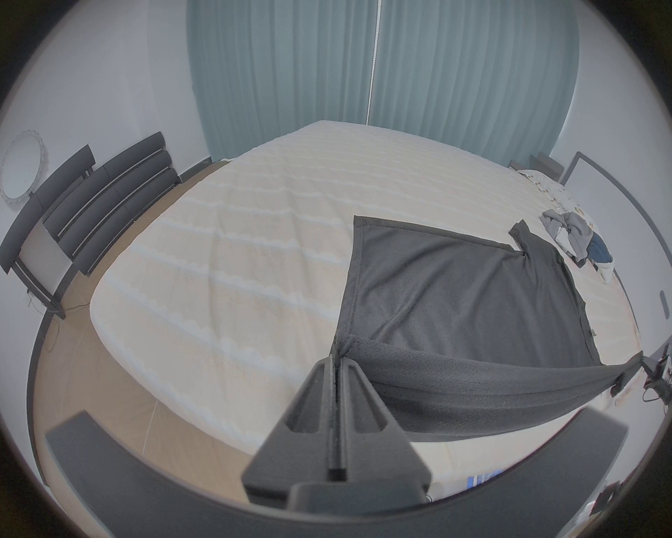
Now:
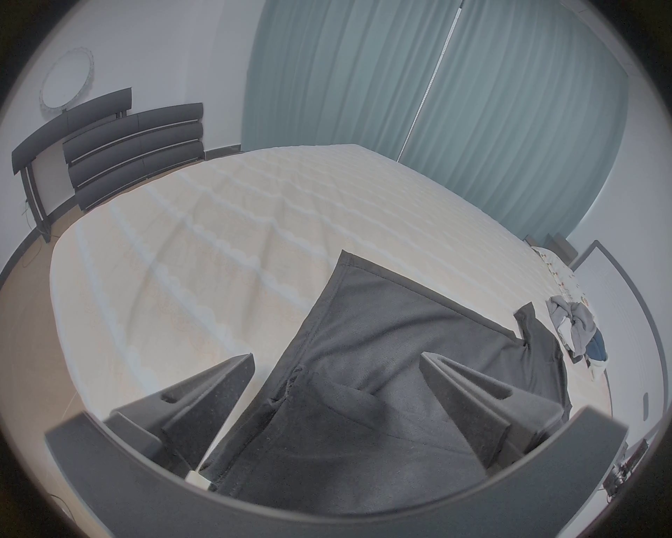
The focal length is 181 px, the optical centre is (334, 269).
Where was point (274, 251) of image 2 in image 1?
[303, 232]
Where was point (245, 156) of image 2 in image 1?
[233, 165]
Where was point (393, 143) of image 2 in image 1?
[358, 108]
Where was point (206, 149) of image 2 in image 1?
[179, 173]
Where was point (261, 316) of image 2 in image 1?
[317, 278]
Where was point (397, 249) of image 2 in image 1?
[395, 204]
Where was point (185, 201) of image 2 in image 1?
[206, 219]
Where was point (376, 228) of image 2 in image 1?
[372, 191]
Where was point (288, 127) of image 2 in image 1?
[251, 125]
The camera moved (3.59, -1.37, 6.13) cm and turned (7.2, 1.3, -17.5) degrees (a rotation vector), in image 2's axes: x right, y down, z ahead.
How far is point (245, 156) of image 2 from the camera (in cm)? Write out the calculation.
Match in image 1: (233, 165)
Lens distortion: too large to triangulate
Depth by eye: about 43.2 cm
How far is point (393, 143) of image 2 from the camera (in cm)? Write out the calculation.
Match in image 1: (358, 108)
Lens distortion: too large to triangulate
Depth by eye: about 116.6 cm
